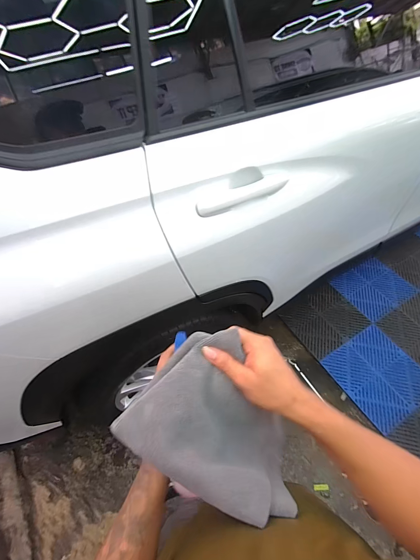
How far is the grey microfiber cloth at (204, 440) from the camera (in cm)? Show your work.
Edge pixels: (146, 385), (296, 516)
Real size: about 23.5 cm
Apparent size = sqrt((296 - 146)^2 + (516 - 385)^2) = 199 px
Focal length: about 280 px
Depth = focal length * real size / apparent size = 280 * 23.5 / 199 = 33.1 cm
